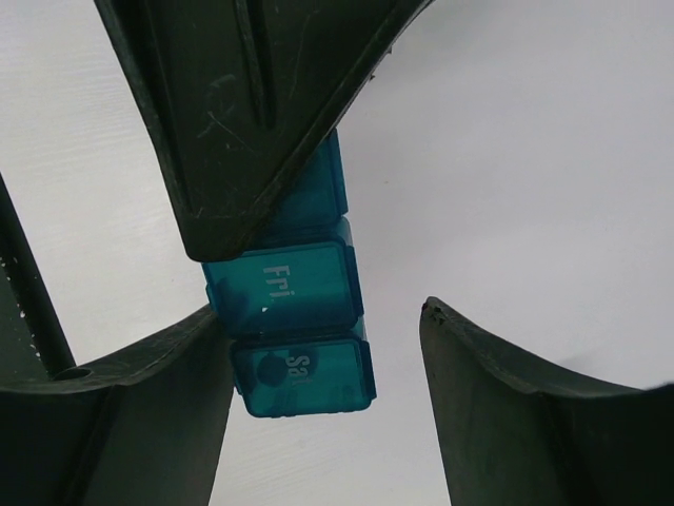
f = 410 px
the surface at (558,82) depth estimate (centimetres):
32.9
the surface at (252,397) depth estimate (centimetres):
11.8
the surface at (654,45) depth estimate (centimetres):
33.9
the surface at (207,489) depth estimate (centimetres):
11.0
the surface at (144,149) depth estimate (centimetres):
28.2
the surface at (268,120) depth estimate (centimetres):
8.3
